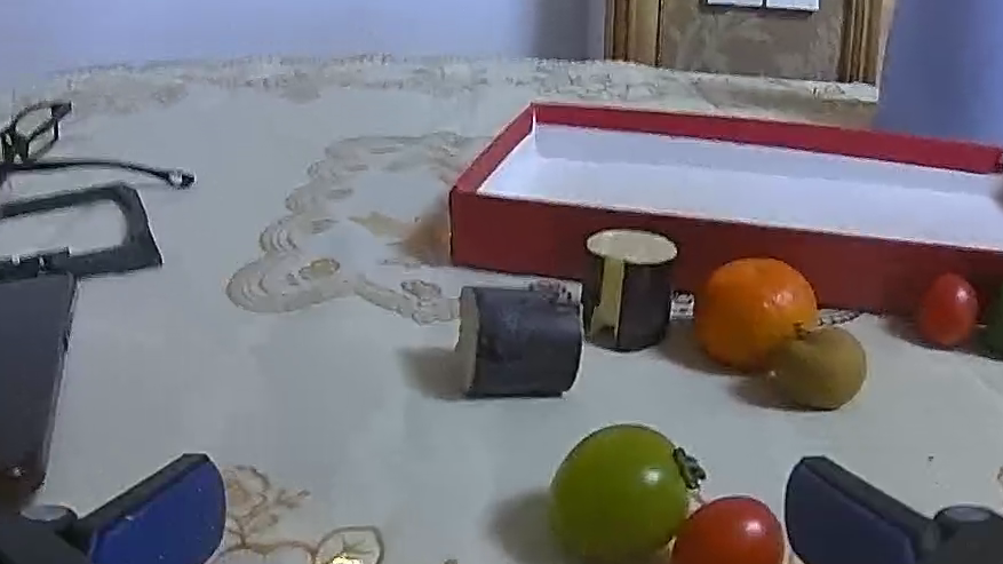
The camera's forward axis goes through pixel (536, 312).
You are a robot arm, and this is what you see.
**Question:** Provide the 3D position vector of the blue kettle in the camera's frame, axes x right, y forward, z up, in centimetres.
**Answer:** [34.4, 55.1, 14.0]

